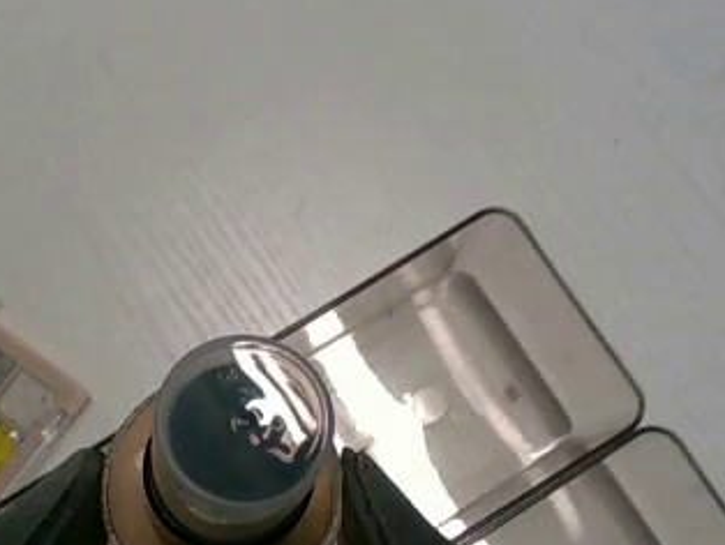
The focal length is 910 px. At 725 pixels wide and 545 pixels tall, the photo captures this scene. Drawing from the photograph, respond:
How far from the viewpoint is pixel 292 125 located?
1.147 ft

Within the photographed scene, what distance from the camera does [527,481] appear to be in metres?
0.319

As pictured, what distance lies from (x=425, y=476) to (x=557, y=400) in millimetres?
55

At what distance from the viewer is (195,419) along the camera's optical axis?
0.344ft

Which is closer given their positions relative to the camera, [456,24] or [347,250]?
[347,250]

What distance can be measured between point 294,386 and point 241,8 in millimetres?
279

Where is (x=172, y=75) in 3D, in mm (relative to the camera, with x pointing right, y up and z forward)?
(-74, 75, 351)

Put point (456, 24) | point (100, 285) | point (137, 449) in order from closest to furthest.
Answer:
point (137, 449) < point (100, 285) < point (456, 24)

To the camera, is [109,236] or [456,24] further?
[456,24]

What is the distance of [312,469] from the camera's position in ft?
0.355

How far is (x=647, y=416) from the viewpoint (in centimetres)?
33.1

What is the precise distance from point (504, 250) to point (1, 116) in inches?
7.72

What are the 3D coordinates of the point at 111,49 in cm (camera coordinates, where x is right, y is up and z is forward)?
(-9.7, 8.6, 35.2)

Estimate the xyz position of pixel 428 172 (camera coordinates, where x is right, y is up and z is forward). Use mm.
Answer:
(24, 37, 350)

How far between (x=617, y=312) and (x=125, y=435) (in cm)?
24.7

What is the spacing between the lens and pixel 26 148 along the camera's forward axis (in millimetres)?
337

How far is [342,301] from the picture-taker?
33.2 centimetres

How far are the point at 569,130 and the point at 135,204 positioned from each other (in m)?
0.166

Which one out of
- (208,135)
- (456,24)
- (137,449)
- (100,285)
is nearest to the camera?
(137,449)

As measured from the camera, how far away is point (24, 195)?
332 mm

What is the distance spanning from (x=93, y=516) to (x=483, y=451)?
20.9 centimetres

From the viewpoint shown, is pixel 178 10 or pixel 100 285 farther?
pixel 178 10

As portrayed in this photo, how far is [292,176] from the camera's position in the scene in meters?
0.344
